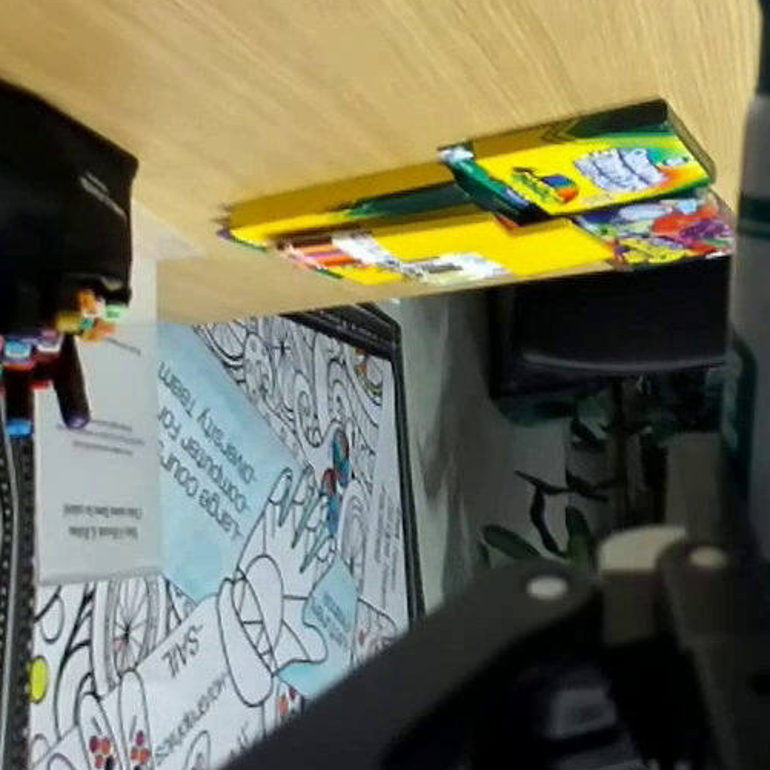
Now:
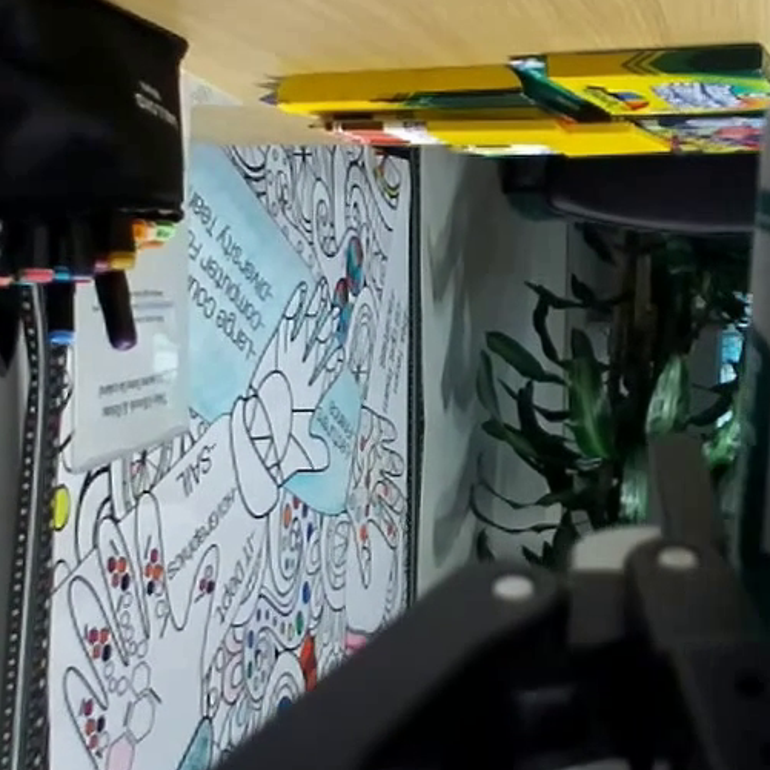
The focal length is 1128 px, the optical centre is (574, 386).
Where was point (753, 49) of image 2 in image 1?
[658, 106]
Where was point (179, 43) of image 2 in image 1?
[129, 161]
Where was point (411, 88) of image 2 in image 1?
[353, 196]
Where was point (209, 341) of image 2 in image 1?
[192, 520]
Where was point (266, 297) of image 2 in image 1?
[250, 480]
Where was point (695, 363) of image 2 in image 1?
hidden
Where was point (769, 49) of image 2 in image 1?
[674, 110]
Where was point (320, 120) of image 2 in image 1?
[272, 242]
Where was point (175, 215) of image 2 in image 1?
[123, 300]
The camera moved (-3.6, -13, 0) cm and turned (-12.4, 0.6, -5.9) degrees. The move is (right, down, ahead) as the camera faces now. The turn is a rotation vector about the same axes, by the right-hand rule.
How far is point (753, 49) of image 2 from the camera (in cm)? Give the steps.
Match in image 1: (658, 106)
Lens distortion: small
With the camera's turn undone = (658, 106) rotated by (12.4, -0.6, 5.9) degrees = (696, -161)
Disparity in y = -161 − 49 = -210 px
Pixels from centre = -161 − 386 = -547 px
Depth = (focal length × move down − pixels from centre × move ahead) / disparity = (1128 × (-13) − (-547) × 0) / (-210) = (-14664 − 0) / (-210) = -14664 / (-210) = 69.8 cm
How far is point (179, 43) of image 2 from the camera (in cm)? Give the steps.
Match in image 1: (129, 161)
Lens distortion: small
With the camera's turn undone = (129, 161) rotated by (12.4, -0.6, 5.9) degrees = (122, -161)
Disparity in y = -161 − 43 = -204 px
Pixels from centre = -161 − 386 = -547 px
Depth = (focal length × move down − pixels from centre × move ahead) / disparity = (1128 × (-13) − (-547) × 0) / (-204) = (-14664 − 0) / (-204) = -14664 / (-204) = 71.9 cm
